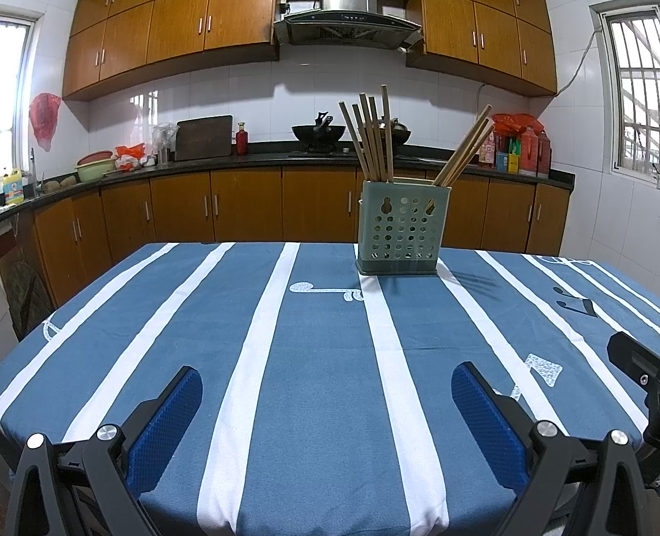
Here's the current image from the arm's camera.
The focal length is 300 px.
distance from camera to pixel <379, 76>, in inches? 70.8
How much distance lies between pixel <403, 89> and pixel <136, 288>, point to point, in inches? 83.4
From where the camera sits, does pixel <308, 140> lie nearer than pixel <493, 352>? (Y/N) N
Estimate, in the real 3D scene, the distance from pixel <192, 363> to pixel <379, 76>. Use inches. 85.4
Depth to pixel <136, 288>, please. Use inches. 15.5
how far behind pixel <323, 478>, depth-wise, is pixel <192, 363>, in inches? 3.9
